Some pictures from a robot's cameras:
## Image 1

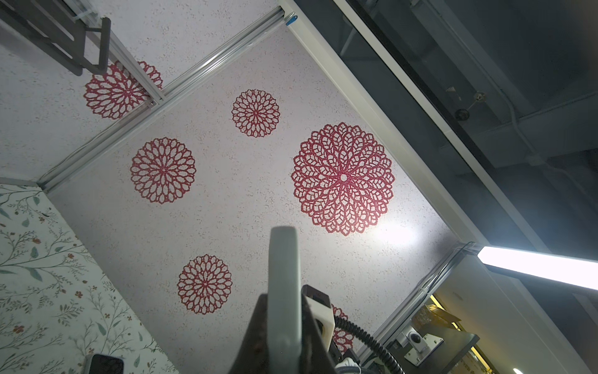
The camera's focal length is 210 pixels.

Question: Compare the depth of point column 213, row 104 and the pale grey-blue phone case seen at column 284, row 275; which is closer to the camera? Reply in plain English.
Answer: The pale grey-blue phone case seen at column 284, row 275, it seems.

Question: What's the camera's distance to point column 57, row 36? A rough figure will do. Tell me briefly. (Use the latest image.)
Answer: 32cm.

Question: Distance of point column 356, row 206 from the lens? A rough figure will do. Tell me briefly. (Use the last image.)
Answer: 75cm or so.

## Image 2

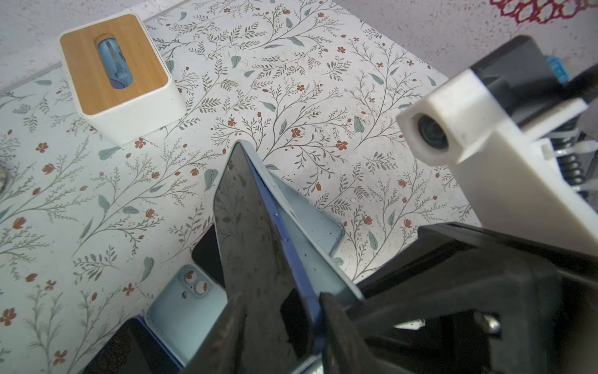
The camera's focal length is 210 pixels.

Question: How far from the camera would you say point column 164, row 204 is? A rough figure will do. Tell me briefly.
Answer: It's 29cm away.

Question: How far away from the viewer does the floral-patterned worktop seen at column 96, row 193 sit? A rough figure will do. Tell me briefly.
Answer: About 29cm from the camera.

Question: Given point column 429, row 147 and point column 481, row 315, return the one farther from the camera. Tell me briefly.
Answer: I think point column 429, row 147.

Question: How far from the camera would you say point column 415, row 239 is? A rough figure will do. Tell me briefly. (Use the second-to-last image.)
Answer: Somewhere near 75cm.

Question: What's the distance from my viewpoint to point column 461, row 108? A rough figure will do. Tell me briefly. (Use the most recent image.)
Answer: That's 8cm.

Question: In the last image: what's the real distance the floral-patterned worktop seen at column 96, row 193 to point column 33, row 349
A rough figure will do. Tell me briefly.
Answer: ~17cm

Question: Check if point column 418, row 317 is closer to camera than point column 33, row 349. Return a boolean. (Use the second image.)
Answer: True

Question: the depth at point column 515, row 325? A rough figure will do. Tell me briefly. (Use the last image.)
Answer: Looks like 8cm.

